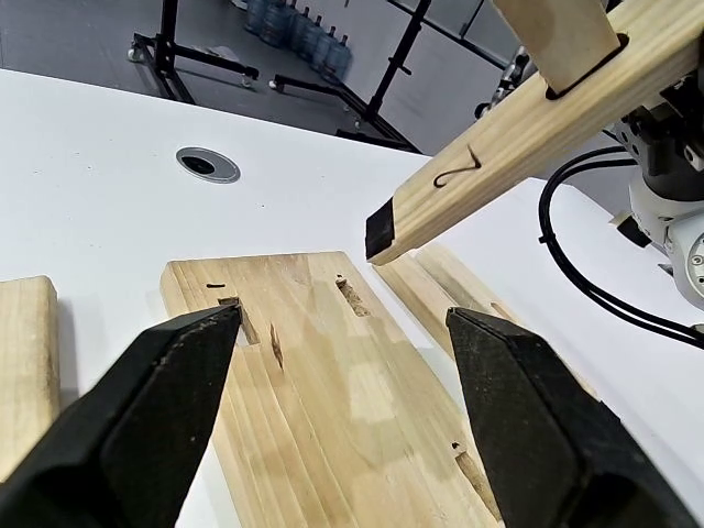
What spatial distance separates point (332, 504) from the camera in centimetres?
14.7

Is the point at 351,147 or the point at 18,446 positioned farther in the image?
the point at 351,147

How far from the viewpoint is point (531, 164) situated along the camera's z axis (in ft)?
0.518

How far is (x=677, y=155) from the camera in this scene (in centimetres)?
18.4

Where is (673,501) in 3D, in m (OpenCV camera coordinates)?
(0.050, 0.033, 0.050)

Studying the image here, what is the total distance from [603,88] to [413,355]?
0.172 metres

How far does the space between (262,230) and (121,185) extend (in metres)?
0.110

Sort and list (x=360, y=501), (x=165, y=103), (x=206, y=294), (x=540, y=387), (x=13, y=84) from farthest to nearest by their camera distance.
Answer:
(x=165, y=103), (x=13, y=84), (x=206, y=294), (x=360, y=501), (x=540, y=387)

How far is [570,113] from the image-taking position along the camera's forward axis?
0.467 ft

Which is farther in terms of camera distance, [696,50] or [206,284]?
[206,284]

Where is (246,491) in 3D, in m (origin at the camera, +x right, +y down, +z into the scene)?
(-0.044, 0.086, 0.142)

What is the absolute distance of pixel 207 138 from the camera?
36.6 cm

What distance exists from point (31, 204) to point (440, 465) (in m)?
0.301

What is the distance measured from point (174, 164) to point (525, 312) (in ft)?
1.360

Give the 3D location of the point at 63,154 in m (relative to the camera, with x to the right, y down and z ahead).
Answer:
(-0.224, -0.104, 0.259)

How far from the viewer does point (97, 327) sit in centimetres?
18.2

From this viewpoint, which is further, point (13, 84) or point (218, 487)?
point (13, 84)

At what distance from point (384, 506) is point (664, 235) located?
26.8cm

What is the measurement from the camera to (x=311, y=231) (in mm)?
331

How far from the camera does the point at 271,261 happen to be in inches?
9.29

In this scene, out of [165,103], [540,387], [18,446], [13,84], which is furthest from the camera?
[165,103]

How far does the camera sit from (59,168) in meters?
0.248

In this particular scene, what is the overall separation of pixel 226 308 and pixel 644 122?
233mm
